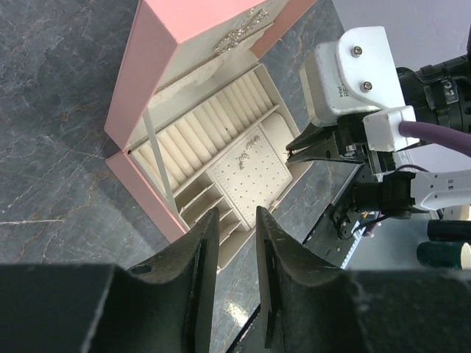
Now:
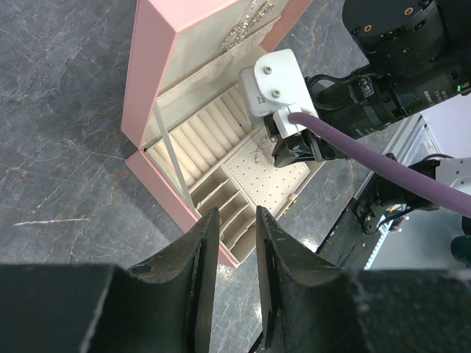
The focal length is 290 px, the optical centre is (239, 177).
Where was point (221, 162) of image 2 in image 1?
[206, 166]
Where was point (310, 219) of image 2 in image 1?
[289, 224]
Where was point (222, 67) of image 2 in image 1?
[212, 71]
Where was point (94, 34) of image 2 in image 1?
[77, 24]
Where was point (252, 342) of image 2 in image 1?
[227, 345]
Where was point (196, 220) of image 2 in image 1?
[179, 224]
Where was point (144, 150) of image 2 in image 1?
[128, 152]
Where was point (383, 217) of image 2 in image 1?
[358, 223]
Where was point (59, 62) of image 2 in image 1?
[38, 52]
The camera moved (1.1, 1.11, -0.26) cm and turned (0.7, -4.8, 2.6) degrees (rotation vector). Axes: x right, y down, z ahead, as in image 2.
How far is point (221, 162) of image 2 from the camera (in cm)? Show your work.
In image 1: (206, 166)
Lens distortion: small
Without the rotation = (206, 166) rotated by (-0.7, 4.8, -2.6) degrees = (230, 171)
Parallax in x = 230 - 221 = 9 px, too small to triangulate
Depth ≈ 34.0 cm
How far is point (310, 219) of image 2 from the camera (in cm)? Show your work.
In image 1: (289, 224)
Lens distortion: small
Without the rotation = (289, 224) rotated by (-0.7, 4.8, -2.6) degrees = (317, 226)
Parallax in x = 317 - 310 = 7 px, too small to triangulate
Depth ≈ 51.4 cm
